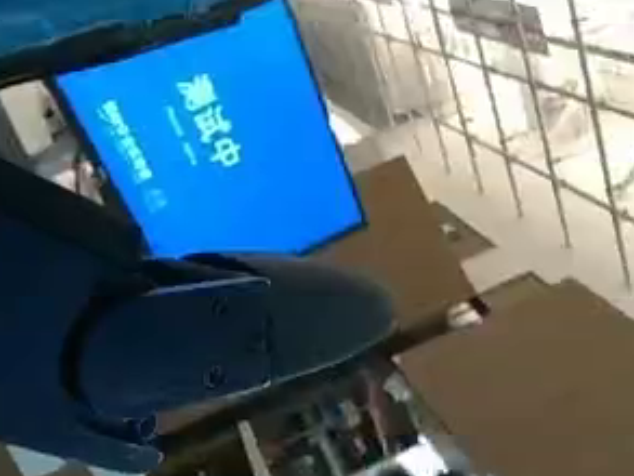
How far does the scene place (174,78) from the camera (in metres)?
1.111

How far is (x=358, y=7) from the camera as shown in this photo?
550.8 centimetres

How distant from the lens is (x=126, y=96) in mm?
1106

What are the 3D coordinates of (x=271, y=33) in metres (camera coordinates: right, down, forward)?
(-0.061, -0.270, 1.118)

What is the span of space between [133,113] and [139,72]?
0.055 metres

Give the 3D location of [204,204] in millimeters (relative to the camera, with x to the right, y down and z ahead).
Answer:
(-157, -47, 1181)

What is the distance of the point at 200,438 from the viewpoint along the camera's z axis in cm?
347.8

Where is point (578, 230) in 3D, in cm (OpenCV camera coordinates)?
(133.7, -3.9, 437.8)

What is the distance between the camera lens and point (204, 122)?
1.140 metres

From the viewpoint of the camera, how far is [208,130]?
1.146 meters

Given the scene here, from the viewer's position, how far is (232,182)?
3.868ft

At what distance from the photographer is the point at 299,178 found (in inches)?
47.10

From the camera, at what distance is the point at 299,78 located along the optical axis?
1.147 meters
